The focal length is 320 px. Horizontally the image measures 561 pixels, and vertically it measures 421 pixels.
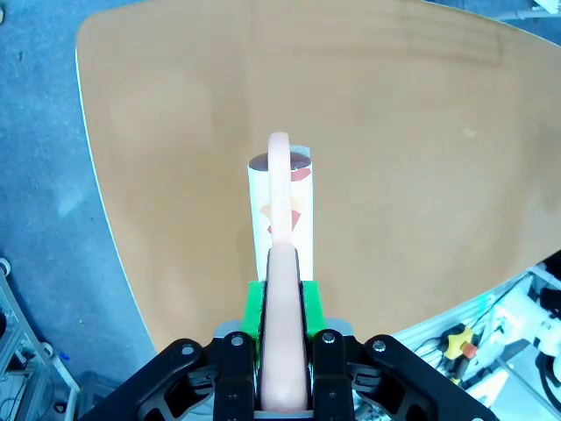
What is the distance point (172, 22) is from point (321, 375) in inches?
15.03

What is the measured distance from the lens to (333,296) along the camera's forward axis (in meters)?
0.500

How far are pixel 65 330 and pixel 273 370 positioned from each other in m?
1.670

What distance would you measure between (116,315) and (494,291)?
153.2 centimetres

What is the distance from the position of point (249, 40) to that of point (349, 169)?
21.8 centimetres

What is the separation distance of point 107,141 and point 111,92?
6.1cm

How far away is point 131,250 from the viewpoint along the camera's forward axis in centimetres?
39.1

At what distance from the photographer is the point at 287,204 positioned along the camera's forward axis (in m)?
0.162

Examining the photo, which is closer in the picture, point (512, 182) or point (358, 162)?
point (358, 162)

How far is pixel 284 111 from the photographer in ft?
1.261

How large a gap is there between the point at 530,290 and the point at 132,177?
1.186 m

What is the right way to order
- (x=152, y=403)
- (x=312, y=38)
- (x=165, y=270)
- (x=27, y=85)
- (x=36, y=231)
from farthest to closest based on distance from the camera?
(x=36, y=231)
(x=27, y=85)
(x=165, y=270)
(x=312, y=38)
(x=152, y=403)

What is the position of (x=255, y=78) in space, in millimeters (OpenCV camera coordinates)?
(-29, -167, 361)

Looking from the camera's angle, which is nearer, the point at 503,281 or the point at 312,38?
the point at 312,38

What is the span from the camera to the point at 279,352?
0.359 feet

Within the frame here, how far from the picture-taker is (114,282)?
1.267 m

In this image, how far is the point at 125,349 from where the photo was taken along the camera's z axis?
138.9 centimetres

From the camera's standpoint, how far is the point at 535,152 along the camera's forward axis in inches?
21.02

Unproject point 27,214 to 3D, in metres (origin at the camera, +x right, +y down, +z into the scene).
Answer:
(-1.085, -0.007, 1.065)

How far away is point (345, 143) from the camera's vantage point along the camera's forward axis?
1.374ft

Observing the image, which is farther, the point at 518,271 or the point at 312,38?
the point at 518,271

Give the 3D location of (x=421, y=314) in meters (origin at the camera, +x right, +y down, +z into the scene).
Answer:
(0.286, 0.199, 0.579)

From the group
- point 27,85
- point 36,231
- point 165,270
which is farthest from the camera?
point 36,231
